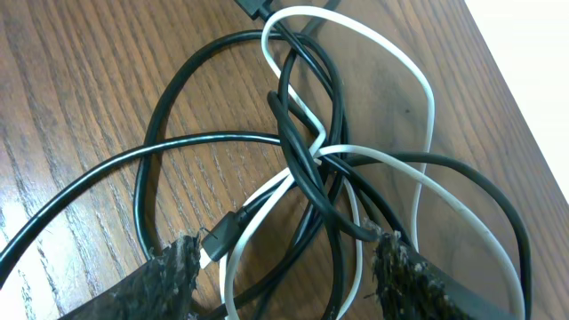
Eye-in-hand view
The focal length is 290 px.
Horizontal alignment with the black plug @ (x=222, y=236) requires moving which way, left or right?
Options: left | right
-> left
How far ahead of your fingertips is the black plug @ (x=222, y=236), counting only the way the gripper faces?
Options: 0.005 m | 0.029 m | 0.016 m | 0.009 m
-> 0.029 m
